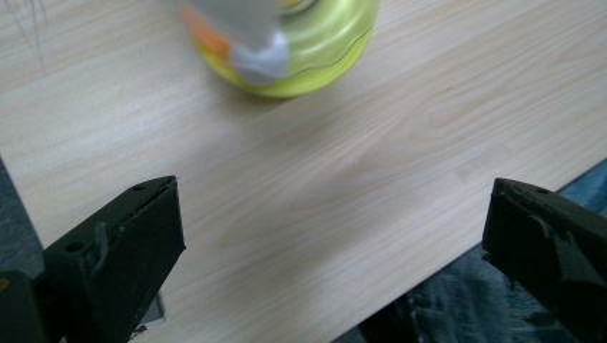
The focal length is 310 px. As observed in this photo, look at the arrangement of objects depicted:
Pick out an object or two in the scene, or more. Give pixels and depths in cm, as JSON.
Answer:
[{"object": "toy", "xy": [301, 43], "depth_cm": 12.4}]

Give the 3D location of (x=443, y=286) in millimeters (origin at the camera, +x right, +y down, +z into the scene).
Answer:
(77, 64, 171)

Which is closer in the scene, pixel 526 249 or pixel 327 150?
pixel 526 249

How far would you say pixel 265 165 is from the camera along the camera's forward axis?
0.167 metres

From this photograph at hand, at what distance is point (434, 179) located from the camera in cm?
17.9

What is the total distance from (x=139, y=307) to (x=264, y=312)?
0.306 feet

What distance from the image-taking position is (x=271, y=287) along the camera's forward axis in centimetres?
15.8

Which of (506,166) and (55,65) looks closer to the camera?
(55,65)

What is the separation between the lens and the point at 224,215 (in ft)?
0.525

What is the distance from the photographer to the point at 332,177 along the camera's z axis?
0.171 m

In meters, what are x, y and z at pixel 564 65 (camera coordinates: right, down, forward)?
(0.174, -0.071, 0.206)

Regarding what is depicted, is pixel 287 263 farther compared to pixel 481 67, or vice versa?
pixel 481 67

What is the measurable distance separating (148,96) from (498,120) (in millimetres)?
206

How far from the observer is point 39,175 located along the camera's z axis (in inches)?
5.92

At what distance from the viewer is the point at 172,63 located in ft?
0.552

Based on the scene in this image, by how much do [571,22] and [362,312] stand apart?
238mm

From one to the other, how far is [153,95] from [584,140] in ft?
0.865

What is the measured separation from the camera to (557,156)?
0.194 metres
